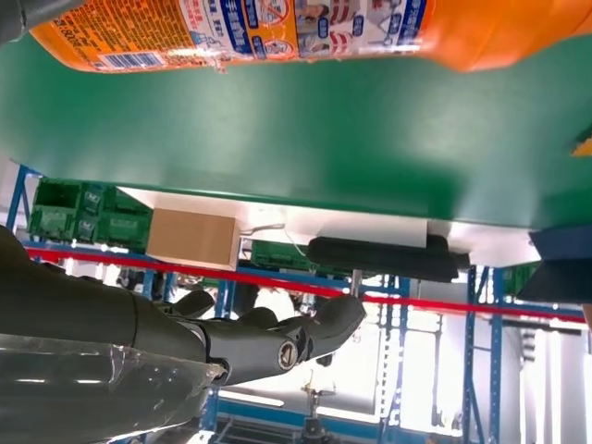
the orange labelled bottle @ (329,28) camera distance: 17.9 cm
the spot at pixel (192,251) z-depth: 95.1 cm
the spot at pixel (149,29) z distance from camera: 17.5 cm
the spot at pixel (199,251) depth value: 95.2 cm
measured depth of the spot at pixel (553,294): 62.5 cm
